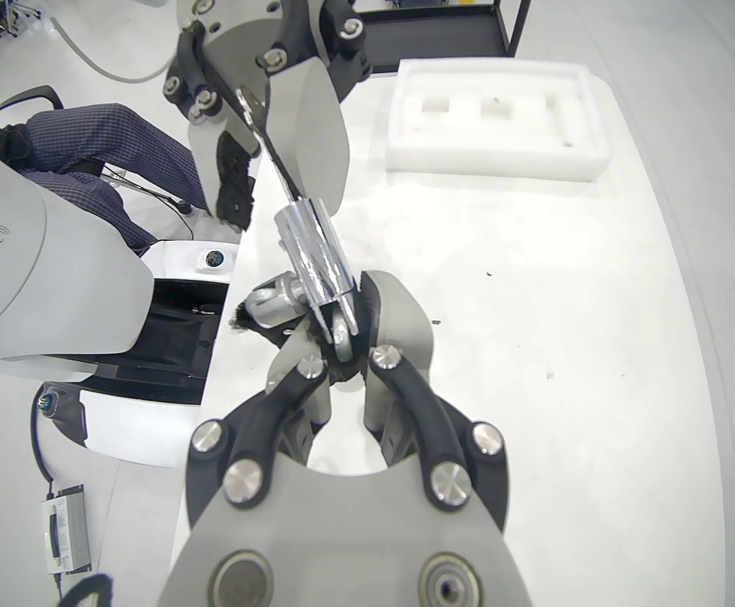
> Is the surface at <292, 380> less than 10 centimetres away from where the picture was taken? Reply YES or NO.
YES.
> What's the depth to the surface at <444, 232>? (in cm) Tell me briefly.
The depth of the surface at <444, 232> is 37.5 centimetres.
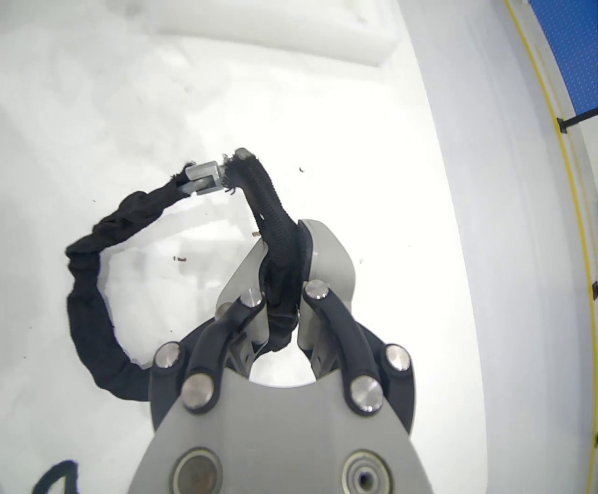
> Is the black cloth-sleeved lock at <275, 224> less than 5 centimetres away from where the picture was taken? Reply YES or NO.
NO.
> What's the depth to the surface at <308, 27>? (in cm) Tell me briefly.
The depth of the surface at <308, 27> is 24.9 centimetres.
